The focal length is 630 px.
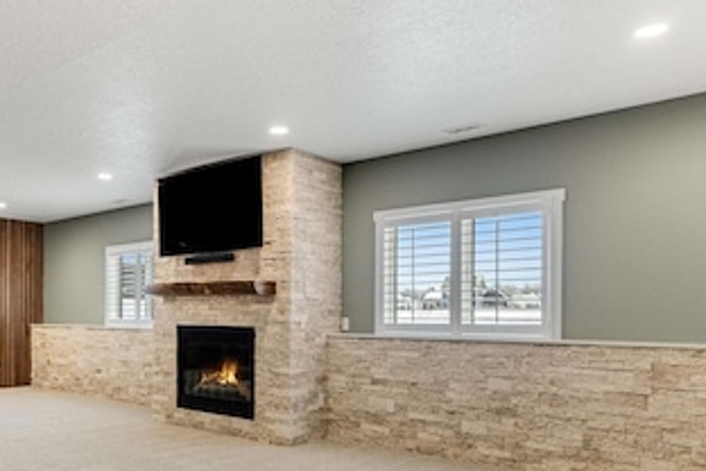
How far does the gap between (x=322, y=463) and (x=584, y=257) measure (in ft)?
8.15

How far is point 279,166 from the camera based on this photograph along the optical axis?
227 inches

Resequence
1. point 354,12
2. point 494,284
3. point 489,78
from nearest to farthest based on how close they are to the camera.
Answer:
point 354,12, point 489,78, point 494,284

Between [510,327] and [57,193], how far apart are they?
543 cm

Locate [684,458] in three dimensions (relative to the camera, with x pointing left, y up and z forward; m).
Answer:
(-2.03, -1.42, 4.23)

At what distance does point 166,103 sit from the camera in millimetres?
4387

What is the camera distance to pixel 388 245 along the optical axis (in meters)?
6.00

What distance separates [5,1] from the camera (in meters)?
2.29

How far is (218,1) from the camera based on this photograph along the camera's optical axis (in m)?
3.02

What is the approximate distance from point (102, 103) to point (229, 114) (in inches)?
35.5

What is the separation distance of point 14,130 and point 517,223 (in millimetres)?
4097

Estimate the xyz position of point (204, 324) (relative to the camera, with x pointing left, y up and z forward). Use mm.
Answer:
(1493, -893, 6119)

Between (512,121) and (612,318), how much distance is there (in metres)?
1.62

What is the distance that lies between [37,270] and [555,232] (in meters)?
7.97

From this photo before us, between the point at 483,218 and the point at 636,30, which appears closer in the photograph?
the point at 636,30

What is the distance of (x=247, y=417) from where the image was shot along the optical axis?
18.5 feet

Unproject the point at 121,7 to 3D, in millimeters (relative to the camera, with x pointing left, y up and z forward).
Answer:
(888, 851, 2420)

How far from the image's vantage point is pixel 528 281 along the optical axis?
5.32 m

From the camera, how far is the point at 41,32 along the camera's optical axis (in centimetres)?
255

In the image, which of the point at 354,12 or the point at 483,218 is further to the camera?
the point at 483,218

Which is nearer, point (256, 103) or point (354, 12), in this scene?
point (354, 12)

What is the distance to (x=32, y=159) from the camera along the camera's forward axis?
5785mm

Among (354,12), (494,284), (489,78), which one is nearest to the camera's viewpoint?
(354,12)
